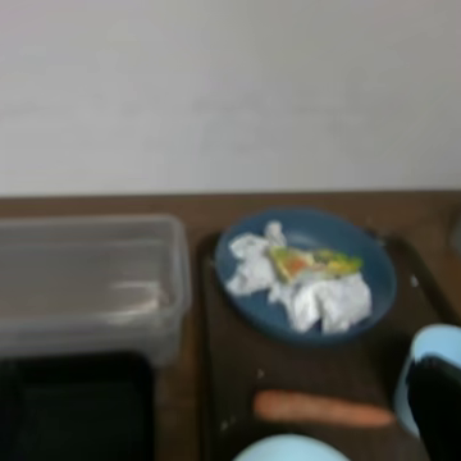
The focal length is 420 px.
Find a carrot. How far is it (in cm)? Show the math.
Location: (279, 405)
Edges: (253, 404), (391, 414)
Span in pixels = √((391 - 253)² + (414 - 404)²) = 138 px
Actual span ≈ 12.9 cm
Distance from the camera = focal length × actual span / span in pixels = 420 × 12.9 / 138 = 39.3 cm
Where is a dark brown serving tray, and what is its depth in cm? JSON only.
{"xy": [351, 370], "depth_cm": 42.6}
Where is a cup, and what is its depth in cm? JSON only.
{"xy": [447, 341], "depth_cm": 37.2}
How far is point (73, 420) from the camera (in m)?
0.373
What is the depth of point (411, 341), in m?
0.457
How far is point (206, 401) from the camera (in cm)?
39.4
